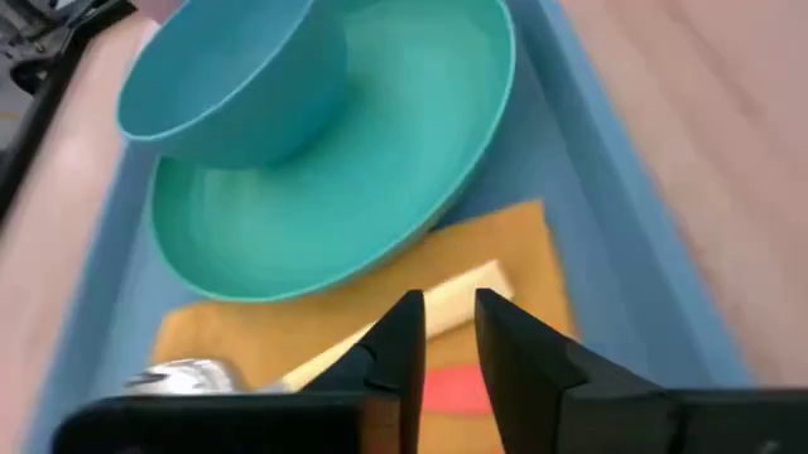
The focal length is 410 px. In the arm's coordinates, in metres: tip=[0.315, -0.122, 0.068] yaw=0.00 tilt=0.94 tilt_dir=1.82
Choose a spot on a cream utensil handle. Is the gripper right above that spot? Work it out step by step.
Cream utensil handle: pixel (450, 296)
Where the gripper would land: (492, 368)
Gap right in the image ≈ -0.013 m
Gap up in the image ≈ 0.028 m
Image right, in the arm's axes = (cos(yaw), sin(yaw)) = (cos(0.00), sin(0.00)) = (1.000, 0.000)
Image up, in the arm's axes = (-sin(yaw), cos(yaw)) = (0.000, 1.000)
Move = gap right * image right + gap up * image up = -0.013 * (1.000, 0.000) + 0.028 * (0.000, 1.000) = (-0.013, 0.028) m
New position = tip + move = (0.315, -0.122) + (-0.013, 0.028) = (0.302, -0.094) m
Length of the move = sqrt((-0.013)^2 + 0.028^2) = 0.031 m
Lined up (within 0.02 m)? 0.031 >= 0.02, so no
